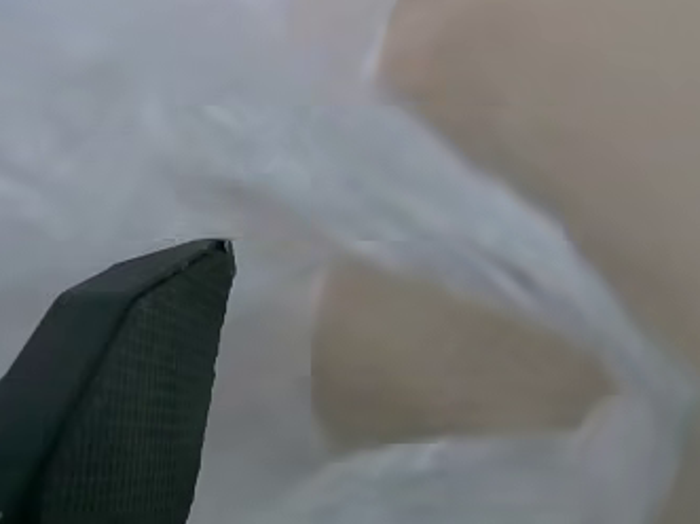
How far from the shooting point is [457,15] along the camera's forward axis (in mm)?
266

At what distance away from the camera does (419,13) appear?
0.267 metres

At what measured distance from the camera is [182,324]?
8.9 centimetres

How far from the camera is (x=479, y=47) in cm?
25.3

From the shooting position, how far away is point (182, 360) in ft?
0.289

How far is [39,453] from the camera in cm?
6.3
